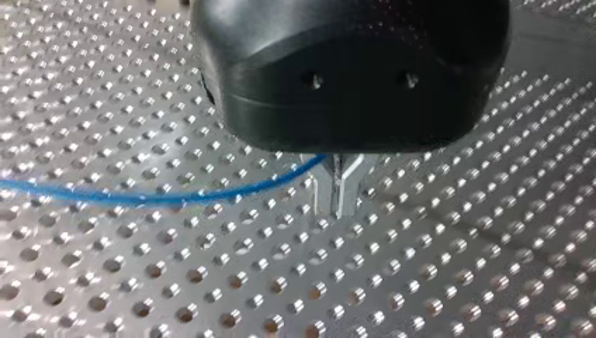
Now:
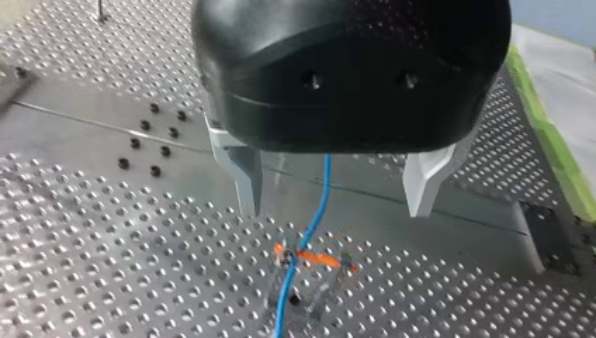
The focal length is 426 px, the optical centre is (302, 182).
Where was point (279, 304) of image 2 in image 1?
hidden
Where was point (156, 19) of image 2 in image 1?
out of view
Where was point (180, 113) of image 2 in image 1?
out of view
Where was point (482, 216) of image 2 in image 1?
[564, 35]
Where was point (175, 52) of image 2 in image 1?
out of view
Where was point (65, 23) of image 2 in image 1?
out of view
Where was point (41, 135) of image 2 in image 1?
out of view
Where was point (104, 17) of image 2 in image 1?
out of view
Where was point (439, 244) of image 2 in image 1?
[518, 59]
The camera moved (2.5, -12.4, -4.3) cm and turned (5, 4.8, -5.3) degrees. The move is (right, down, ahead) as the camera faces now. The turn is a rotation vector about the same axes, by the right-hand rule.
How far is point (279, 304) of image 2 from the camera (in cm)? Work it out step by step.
Same point in image 1: hidden, so can't triangulate
Depth by eye: about 35.3 cm
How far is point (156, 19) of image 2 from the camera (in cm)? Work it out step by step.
Same point in image 1: out of view, so can't triangulate
Depth by eye: about 60.9 cm
